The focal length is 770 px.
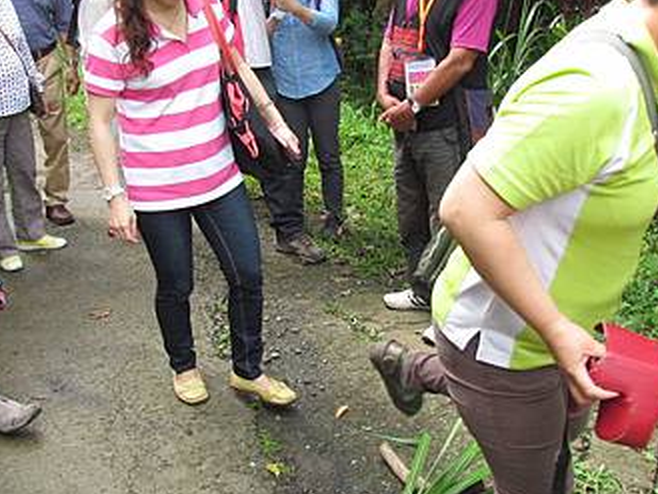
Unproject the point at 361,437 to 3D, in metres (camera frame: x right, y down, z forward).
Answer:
(0.12, 0.73, 2.95)

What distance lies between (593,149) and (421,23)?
2169 millimetres

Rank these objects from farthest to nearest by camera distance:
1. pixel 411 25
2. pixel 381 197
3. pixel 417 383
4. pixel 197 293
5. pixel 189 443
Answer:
pixel 381 197 → pixel 197 293 → pixel 411 25 → pixel 189 443 → pixel 417 383

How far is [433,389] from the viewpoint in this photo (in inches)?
93.3

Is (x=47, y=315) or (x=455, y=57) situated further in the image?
(x=47, y=315)

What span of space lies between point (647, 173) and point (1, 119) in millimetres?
3629

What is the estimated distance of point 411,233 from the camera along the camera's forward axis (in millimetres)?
3859

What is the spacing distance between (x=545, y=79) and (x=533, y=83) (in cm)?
2

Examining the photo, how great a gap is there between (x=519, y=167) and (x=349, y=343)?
2303mm

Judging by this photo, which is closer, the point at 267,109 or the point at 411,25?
the point at 267,109

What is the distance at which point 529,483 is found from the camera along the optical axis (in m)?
1.80

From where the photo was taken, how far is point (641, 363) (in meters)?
1.53

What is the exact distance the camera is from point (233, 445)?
2890 millimetres

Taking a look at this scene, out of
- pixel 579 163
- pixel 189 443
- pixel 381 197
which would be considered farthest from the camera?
pixel 381 197

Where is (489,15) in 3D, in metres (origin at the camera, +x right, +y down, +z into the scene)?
(0.67, -0.97, 3.24)

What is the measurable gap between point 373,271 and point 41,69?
251 cm

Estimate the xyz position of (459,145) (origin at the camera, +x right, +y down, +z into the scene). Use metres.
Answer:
(0.58, -0.46, 3.46)

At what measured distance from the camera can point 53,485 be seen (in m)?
2.67

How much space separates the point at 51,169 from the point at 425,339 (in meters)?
2.92

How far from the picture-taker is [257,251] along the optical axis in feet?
9.40

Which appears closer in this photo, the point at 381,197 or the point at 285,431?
the point at 285,431

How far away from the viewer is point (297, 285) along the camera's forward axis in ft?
13.8

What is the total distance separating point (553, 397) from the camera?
1.72 m
